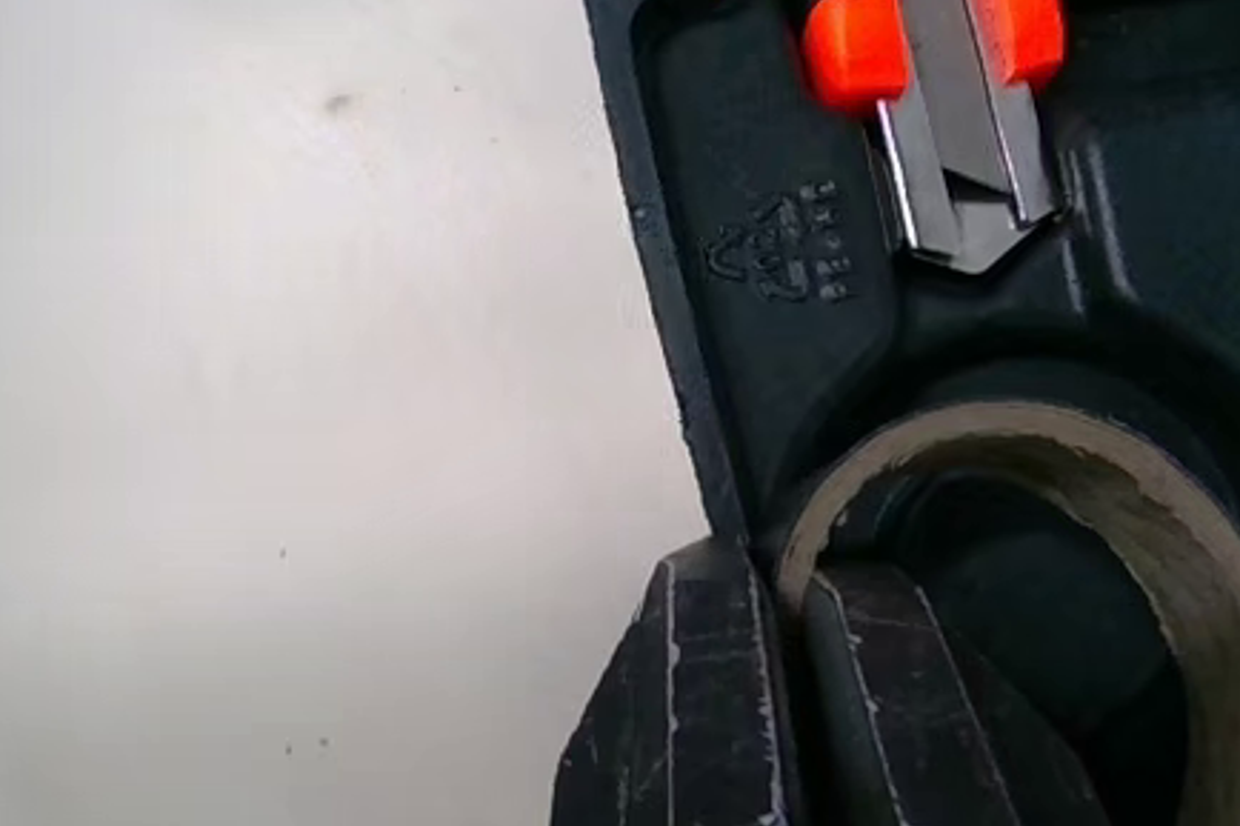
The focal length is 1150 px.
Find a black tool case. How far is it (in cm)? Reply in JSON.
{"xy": [1207, 301], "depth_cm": 11.9}
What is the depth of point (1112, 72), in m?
0.13
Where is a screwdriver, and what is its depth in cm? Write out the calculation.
Position in the image: (932, 27)
Edge pixels: (809, 80), (1062, 55)
Size in the image = sqrt((1062 - 809)^2 + (80 - 55)^2) = 254 px
Physical size: about 2.8 cm
Distance from the camera = focal length * physical size / size in the image = 1150 * 2.8 / 254 = 12.7 cm
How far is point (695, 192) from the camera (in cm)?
11.7
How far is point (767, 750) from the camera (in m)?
0.07
